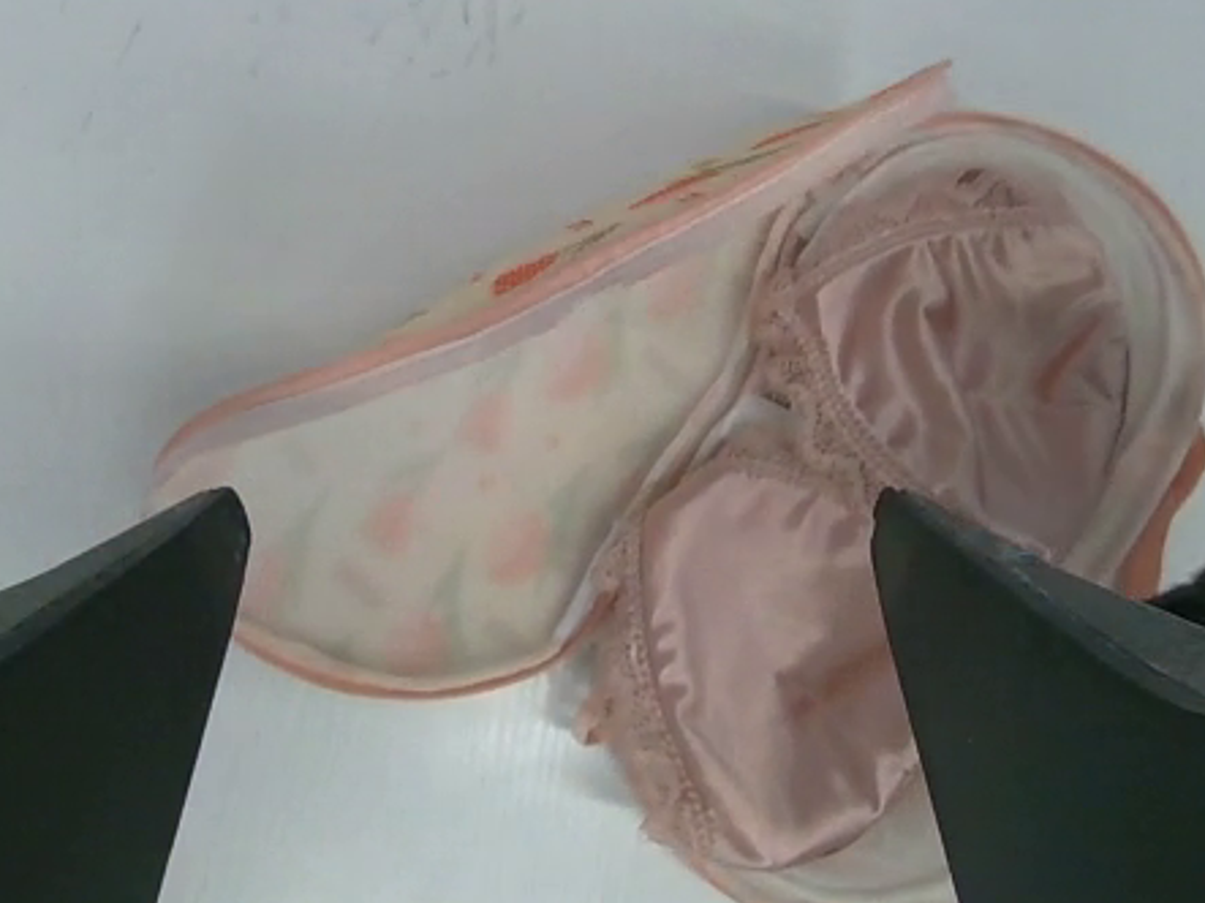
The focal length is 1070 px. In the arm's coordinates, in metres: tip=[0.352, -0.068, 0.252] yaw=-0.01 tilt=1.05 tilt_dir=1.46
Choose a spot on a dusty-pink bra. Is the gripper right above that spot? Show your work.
Dusty-pink bra: pixel (888, 455)
Going straight down, the gripper lands at: (447, 542)
Error right in the picture ≈ 0.146 m
Error up in the picture ≈ 0.027 m
Picture right, in the arm's axes = (cos(yaw), sin(yaw)) = (cos(-0.01), sin(-0.01)) = (1.000, -0.010)
Picture up, in the arm's axes = (-sin(yaw), cos(yaw)) = (0.010, 1.000)
Move = error right × picture right + error up × picture up = 0.146 × (1.000, -0.010) + 0.027 × (0.010, 1.000) = (0.146, 0.026) m
Goal = tip + move = (0.352, -0.068) + (0.146, 0.026) = (0.498, -0.042) m
Distance to move = √(0.146² + 0.026²) = 0.148 m
Lined up (within 0.02 m)? 0.148 ≥ 0.02, so no
